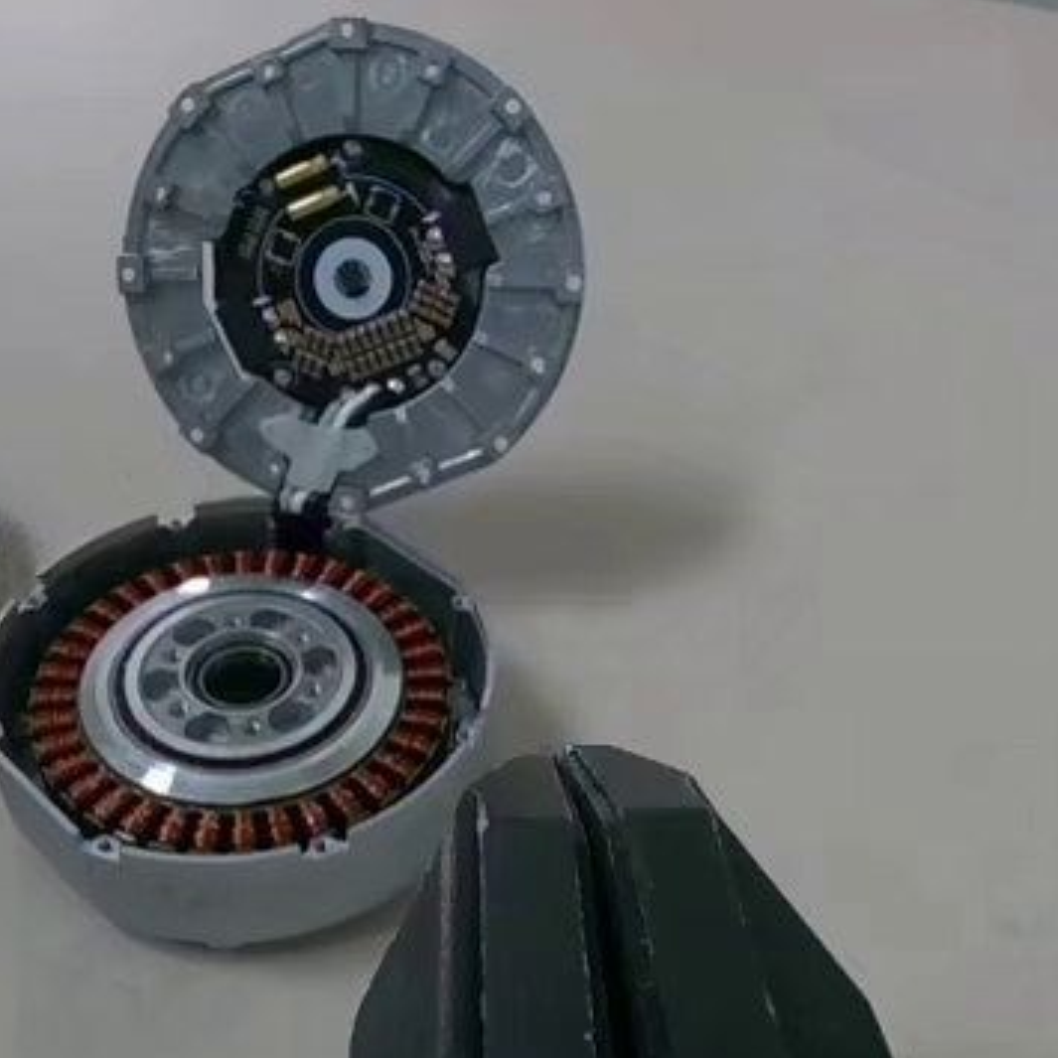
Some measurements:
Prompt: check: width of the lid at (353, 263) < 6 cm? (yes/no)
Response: no

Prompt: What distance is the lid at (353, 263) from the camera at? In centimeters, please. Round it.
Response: roughly 23 cm

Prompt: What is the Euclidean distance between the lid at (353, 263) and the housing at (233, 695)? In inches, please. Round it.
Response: roughly 4 in

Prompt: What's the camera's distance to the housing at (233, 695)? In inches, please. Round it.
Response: roughly 8 in

